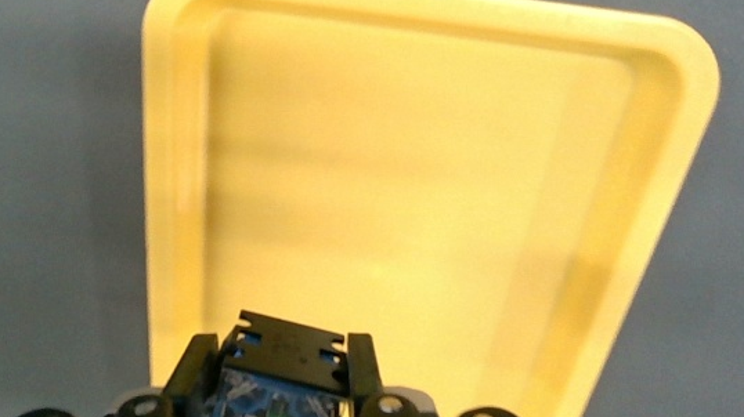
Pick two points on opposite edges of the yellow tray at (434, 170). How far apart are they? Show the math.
Real size ≈ 26.6 cm
Edge pixels: (145, 170), (658, 238)
Size in the image = sqrt((658 - 145)^2 + (238 - 170)^2) = 517 px
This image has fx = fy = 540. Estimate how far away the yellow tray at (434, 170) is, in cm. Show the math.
Distance = focal length * real size / size in the image = 540 * 26.6 / 517 = 27.8 cm
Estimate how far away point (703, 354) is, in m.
0.323
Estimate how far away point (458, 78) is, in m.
0.275
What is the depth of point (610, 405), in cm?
34.7
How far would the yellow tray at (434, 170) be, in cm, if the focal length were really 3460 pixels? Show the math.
Distance = focal length * real size / size in the image = 3460 * 26.6 / 517 = 178.0 cm
